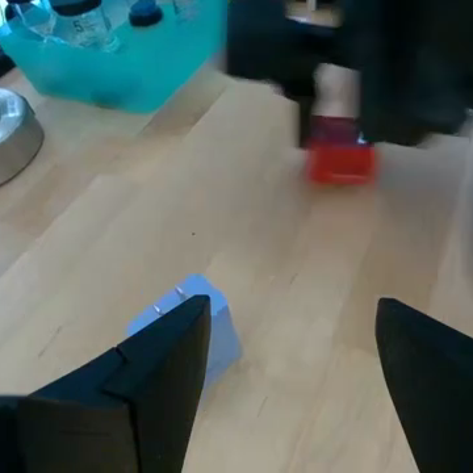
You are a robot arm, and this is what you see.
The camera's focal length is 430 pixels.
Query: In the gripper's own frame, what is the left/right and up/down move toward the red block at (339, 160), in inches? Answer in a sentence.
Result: That's 2.1 inches right and 0.2 inches up.
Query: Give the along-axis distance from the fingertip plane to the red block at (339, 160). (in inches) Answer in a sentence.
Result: I'd say 8.4 inches.
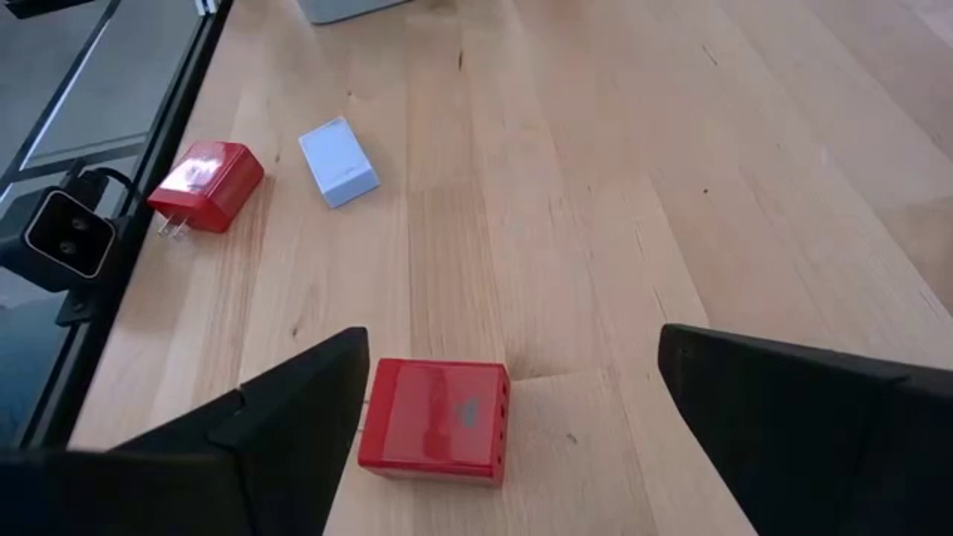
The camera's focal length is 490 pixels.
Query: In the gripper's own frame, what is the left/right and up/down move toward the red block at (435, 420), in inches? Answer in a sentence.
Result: That's 1.0 inches left and 2.7 inches down.
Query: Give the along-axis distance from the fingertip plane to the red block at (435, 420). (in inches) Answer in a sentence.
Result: I'd say 2.4 inches.
